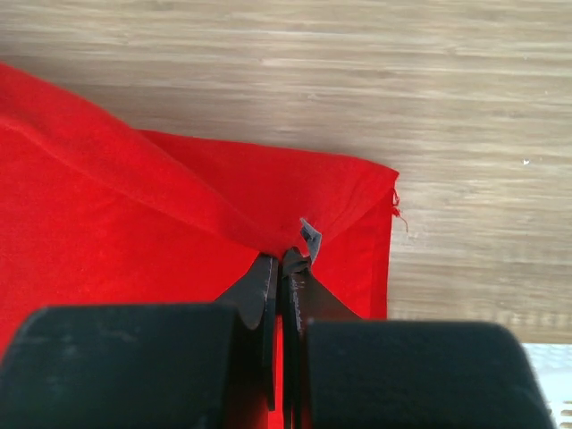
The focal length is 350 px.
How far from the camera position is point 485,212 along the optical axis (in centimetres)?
23.9

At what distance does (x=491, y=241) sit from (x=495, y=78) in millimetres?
110

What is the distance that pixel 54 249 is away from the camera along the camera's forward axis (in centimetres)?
25.5

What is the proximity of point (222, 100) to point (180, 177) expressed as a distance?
74 millimetres

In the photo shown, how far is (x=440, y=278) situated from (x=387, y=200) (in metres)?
0.068

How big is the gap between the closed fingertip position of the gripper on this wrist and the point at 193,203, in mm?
75

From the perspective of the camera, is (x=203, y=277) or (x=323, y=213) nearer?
(x=323, y=213)

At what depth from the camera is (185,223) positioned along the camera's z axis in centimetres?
24.6

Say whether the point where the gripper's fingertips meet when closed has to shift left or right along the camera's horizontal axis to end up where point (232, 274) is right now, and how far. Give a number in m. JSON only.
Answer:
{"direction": "left", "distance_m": 0.036}

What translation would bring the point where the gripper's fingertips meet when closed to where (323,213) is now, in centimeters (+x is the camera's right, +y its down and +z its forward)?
(2.6, -1.9, 7.9)

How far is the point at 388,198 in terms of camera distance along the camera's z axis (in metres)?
0.239

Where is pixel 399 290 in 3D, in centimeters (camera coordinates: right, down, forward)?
(7.9, 5.5, 24.8)

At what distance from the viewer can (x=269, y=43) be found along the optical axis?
23.4cm

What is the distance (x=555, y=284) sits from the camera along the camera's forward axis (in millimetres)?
242

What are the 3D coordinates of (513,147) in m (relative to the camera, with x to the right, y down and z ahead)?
(0.152, -0.045, 0.234)

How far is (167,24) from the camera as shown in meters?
0.235

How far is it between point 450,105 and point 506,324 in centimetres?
16.0

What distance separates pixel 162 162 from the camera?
0.636ft

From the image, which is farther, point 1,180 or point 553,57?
point 1,180

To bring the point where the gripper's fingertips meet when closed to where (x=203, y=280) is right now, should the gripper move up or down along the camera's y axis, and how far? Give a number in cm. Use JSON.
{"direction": "down", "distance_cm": 3.0}

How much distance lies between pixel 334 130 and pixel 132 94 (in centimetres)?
14.2

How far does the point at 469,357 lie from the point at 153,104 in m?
0.254

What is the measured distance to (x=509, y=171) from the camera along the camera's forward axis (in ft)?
0.773

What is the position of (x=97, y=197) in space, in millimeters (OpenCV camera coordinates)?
(-135, -12, 248)
